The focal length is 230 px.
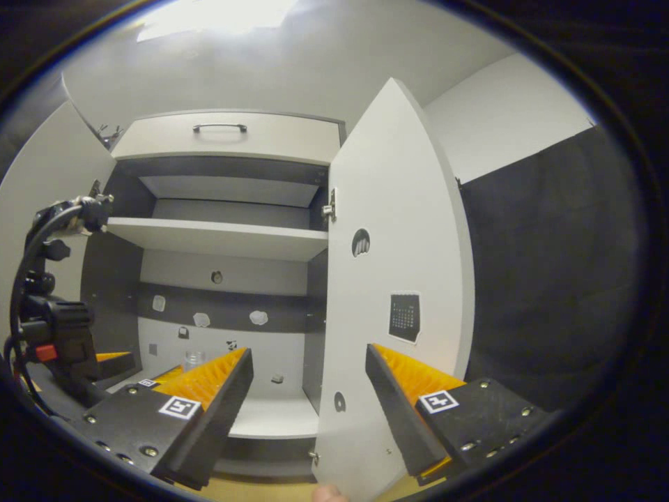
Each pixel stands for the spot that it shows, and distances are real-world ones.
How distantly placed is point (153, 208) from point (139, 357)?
49.9 centimetres

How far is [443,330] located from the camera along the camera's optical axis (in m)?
0.127

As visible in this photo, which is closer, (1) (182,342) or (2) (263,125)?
(2) (263,125)

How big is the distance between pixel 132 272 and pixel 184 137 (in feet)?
1.311

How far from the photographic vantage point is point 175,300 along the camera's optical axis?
47.0 centimetres

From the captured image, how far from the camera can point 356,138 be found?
11.44 inches

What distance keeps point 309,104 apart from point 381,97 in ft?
5.613

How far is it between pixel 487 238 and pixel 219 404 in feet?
3.710

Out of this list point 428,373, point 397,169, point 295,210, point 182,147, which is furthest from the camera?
point 295,210

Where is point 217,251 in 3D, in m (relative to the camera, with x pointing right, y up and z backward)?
(-0.283, 0.000, -0.490)

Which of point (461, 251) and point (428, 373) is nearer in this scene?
point (428, 373)

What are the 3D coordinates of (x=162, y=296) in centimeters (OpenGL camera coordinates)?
(-45.3, -13.9, -45.4)

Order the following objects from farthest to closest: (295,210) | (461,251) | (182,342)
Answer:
(295,210)
(182,342)
(461,251)

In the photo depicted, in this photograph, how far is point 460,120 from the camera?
3.700 ft

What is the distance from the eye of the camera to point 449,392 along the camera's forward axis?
0.229ft

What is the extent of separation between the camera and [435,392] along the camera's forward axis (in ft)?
0.256

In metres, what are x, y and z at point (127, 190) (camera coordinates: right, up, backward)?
(-0.467, 0.166, -0.331)

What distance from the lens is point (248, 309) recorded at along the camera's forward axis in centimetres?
54.8

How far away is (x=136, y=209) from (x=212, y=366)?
0.544m

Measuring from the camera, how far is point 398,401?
0.079 metres

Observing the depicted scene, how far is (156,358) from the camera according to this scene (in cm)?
40.2

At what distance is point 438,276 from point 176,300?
60.4 cm

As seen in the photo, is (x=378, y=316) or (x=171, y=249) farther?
(x=171, y=249)
